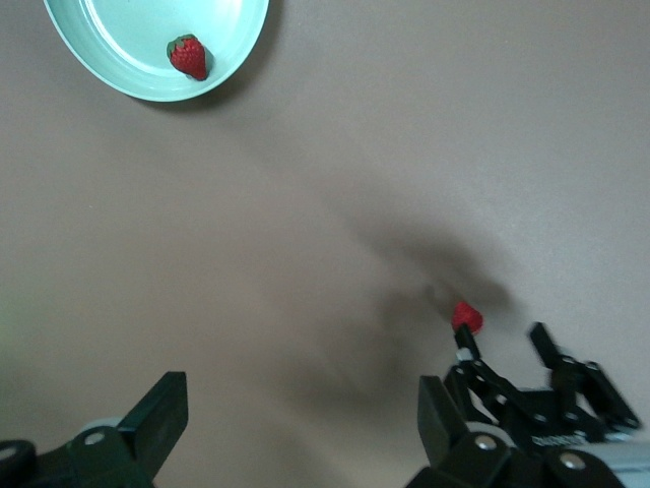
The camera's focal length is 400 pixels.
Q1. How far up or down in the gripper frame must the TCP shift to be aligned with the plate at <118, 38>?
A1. 23.5cm up

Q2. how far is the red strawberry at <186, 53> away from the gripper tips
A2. 30.3cm

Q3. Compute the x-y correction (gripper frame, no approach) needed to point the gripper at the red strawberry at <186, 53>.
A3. 11.0cm left and 21.2cm up

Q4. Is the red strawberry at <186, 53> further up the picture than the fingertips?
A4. yes

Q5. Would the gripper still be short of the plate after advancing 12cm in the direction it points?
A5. yes

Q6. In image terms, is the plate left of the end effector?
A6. yes

